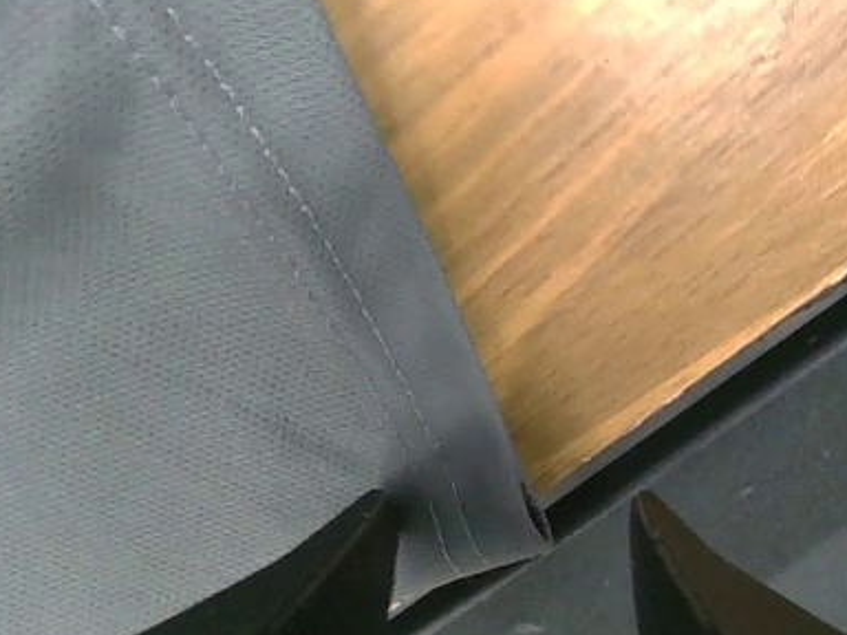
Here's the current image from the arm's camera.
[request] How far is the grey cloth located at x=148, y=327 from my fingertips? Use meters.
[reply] 0.064 m.
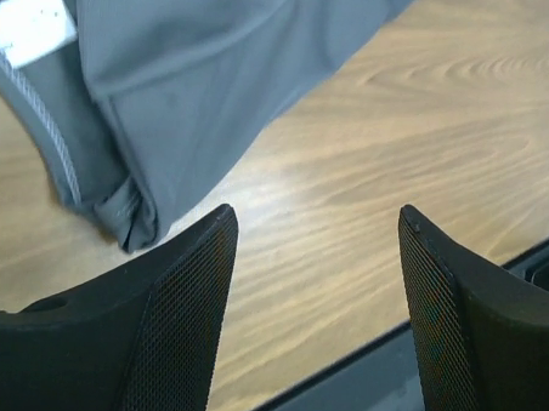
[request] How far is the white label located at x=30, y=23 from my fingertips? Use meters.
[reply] 0.145 m.
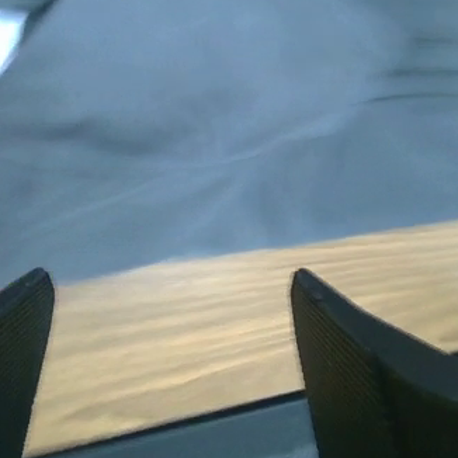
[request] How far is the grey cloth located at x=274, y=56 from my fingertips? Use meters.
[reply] 0.184 m.
